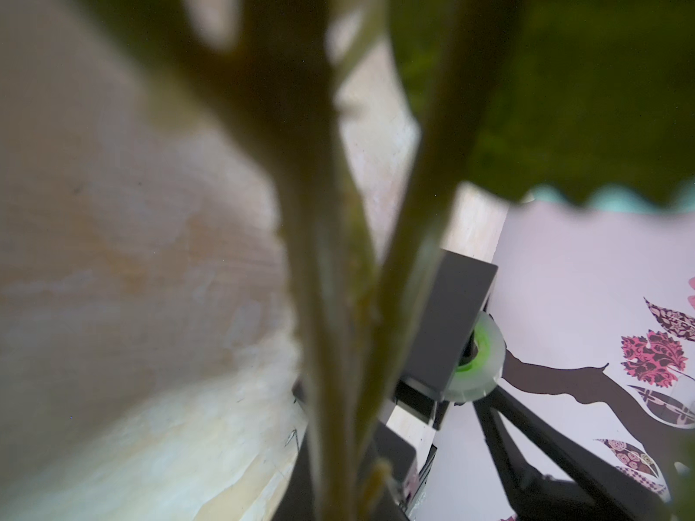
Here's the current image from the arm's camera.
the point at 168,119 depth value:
61 millimetres.
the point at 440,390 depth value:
127 millimetres.
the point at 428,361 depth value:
135 millimetres.
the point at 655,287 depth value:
547 millimetres.
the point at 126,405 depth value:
73 millimetres.
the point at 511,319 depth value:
644 millimetres.
